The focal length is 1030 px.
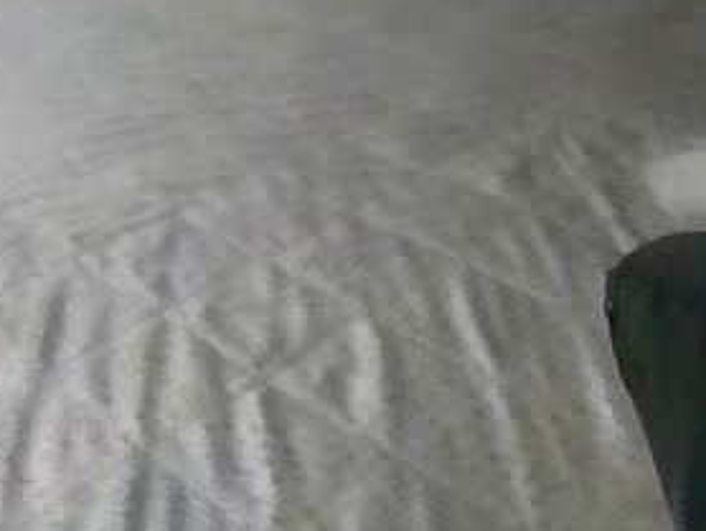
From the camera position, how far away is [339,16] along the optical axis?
3.656 feet

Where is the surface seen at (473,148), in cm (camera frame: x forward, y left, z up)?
(88.5, -9.8, 9.8)

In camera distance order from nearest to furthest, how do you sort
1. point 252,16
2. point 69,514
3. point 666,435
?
1. point 666,435
2. point 69,514
3. point 252,16

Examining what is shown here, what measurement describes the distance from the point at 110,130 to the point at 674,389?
0.839 metres

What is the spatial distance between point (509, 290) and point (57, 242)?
0.324 metres

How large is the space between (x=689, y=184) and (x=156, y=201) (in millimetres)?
380

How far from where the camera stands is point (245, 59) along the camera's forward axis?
1.018 m

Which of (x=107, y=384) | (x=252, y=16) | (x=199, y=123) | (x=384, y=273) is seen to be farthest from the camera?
(x=252, y=16)

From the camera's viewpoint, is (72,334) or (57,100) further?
(57,100)

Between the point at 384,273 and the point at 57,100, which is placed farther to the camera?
the point at 57,100

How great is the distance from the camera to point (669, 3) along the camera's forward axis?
1.153m

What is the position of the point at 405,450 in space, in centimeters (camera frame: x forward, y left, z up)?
(59.7, -2.7, -10.3)

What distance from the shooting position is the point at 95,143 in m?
0.874

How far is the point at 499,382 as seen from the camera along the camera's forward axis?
25.62 inches

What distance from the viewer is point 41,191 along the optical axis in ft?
2.639

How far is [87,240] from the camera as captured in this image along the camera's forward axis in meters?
0.753

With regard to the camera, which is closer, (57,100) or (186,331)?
(186,331)

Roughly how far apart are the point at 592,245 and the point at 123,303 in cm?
33.7

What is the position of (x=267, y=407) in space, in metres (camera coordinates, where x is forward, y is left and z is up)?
(0.618, 0.051, -0.084)

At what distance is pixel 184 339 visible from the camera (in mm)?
665

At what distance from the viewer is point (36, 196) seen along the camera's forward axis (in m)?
0.801

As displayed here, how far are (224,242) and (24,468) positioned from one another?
24.8 cm

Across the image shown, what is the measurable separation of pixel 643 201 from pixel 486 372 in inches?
9.73
